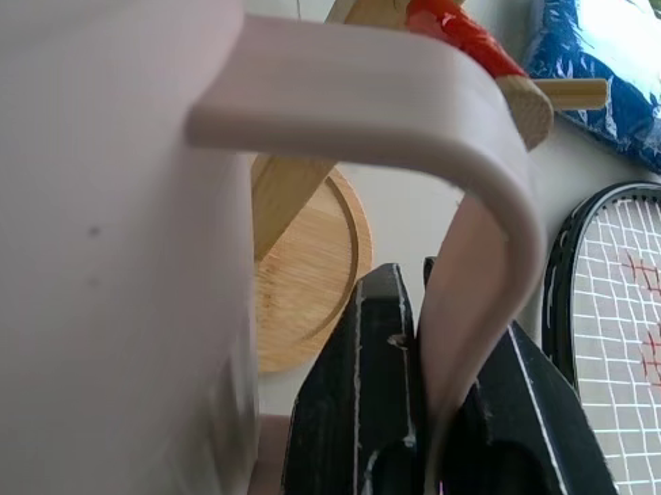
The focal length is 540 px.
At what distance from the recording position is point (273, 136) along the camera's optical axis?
49 millimetres

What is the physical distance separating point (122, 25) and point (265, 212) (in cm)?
12.9

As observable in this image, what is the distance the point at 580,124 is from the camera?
1.169 ft

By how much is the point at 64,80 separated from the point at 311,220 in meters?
0.218

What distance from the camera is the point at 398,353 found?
0.068 metres

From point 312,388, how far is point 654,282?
1.127ft

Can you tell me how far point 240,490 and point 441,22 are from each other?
8.8 centimetres

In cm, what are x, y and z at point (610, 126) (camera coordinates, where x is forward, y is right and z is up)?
(35.1, 19.1, 8.2)

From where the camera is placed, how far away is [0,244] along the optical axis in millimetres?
57

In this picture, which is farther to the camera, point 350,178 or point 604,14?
point 604,14

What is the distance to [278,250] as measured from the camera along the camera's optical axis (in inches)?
10.01

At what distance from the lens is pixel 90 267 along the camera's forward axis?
0.063 meters

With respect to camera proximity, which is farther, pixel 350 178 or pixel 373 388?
pixel 350 178

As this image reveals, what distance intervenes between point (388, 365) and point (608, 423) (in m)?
0.261

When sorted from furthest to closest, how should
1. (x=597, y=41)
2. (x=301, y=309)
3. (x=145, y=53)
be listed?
(x=597, y=41)
(x=301, y=309)
(x=145, y=53)

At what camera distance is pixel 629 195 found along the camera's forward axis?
1.167 ft

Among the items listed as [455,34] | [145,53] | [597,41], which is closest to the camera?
[145,53]

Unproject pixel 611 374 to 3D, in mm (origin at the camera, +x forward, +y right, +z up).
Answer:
(288, 154, -70)

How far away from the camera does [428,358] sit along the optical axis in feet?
0.221

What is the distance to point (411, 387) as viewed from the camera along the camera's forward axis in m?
0.064

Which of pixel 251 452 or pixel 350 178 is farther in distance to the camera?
pixel 350 178

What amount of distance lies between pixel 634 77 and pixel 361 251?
0.241m

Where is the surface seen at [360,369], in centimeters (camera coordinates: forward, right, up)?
(6.6, 0.4, -1.5)
